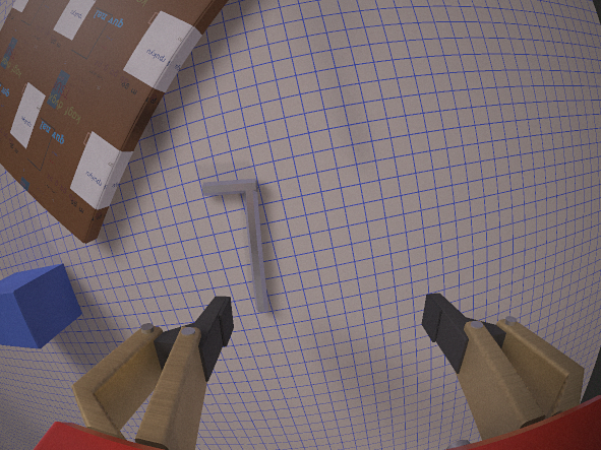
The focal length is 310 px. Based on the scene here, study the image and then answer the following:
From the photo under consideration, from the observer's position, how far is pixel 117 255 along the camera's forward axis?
159 mm

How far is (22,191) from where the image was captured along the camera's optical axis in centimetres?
15.2

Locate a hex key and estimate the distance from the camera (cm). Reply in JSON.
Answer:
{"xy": [252, 230], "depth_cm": 14.8}

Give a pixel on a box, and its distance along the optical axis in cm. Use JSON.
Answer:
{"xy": [27, 307], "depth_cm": 12.4}

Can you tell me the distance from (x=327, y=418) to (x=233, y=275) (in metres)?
0.12

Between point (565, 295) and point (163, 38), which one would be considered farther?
point (565, 295)

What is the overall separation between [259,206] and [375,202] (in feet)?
0.19

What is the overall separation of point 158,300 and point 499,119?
0.22m

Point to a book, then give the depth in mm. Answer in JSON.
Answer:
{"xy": [85, 83], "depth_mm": 125}

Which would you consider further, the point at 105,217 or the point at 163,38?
the point at 105,217

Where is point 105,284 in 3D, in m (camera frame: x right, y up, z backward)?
(-0.121, -0.037, -0.164)

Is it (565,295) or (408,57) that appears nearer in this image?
(408,57)

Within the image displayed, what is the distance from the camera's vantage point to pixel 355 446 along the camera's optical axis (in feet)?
0.63

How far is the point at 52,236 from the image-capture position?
0.519ft

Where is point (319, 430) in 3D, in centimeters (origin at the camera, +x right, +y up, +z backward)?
(1.3, -14.6, -18.7)

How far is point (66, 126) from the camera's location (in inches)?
5.12

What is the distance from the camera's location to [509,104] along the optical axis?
0.13 m

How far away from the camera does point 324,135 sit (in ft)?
0.47

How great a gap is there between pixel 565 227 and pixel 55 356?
0.39 meters

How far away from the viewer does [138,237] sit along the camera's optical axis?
6.16 inches
